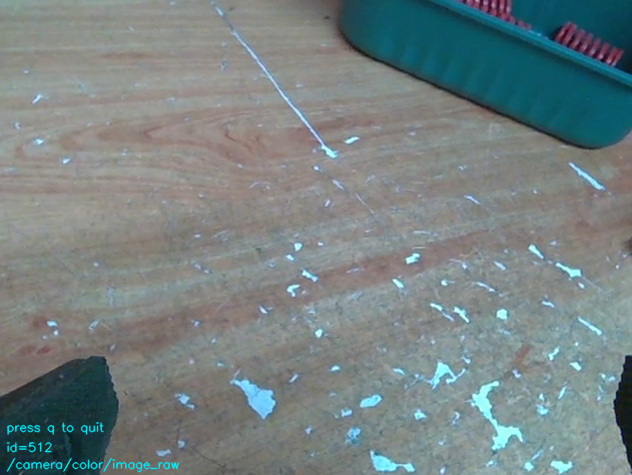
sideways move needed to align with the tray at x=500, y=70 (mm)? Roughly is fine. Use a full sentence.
Laterally, the tray at x=500, y=70 lies away from the gripper tips by 86 millimetres to the right.
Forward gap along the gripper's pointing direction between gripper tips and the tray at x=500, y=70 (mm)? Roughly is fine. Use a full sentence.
The gripper's remaining advance to be level with the tray at x=500, y=70 is 267 millimetres.
